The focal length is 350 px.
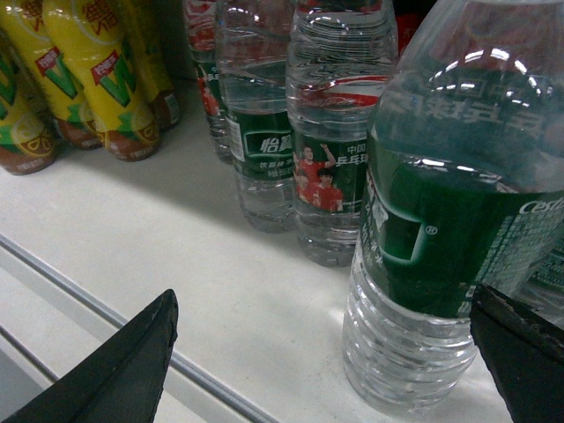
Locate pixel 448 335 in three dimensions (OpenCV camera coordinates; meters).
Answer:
(0.057, 0.041, 0.125)

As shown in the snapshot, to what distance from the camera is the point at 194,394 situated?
0.219m

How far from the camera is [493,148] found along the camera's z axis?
0.282 feet

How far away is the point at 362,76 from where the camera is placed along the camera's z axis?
0.573ft

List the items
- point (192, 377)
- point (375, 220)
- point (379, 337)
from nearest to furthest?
1. point (375, 220)
2. point (379, 337)
3. point (192, 377)

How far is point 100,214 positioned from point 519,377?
35.6cm

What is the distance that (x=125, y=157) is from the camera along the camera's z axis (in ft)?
1.310

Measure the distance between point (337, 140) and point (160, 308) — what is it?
0.138 m

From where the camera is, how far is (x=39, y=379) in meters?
0.235

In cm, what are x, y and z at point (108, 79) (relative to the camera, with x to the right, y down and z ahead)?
(-17.5, -13.7, 34.2)

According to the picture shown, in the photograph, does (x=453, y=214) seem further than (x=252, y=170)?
No

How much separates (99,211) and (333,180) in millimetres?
253

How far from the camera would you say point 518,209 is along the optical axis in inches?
3.39

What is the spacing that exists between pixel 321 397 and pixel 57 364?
0.182 m

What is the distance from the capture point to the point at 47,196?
0.369 m

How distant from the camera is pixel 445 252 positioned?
0.098 m

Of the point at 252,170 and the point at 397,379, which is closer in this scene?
the point at 397,379

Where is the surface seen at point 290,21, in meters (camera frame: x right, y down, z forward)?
(0.001, -0.114, 0.201)

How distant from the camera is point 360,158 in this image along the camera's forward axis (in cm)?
20.4

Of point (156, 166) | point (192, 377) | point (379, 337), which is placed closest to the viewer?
point (379, 337)

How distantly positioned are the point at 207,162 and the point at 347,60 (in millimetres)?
258

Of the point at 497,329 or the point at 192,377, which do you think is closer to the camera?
the point at 497,329

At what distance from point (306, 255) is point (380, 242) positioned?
173 millimetres
